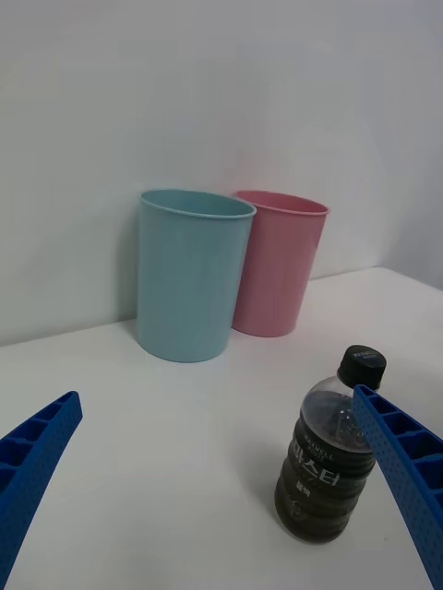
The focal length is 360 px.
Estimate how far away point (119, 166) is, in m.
0.50
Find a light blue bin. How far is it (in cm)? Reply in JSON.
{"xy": [191, 274], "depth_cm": 47.2}
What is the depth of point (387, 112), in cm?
78.9
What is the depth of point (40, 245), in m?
0.49
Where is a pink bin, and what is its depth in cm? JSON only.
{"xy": [278, 263], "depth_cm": 56.9}
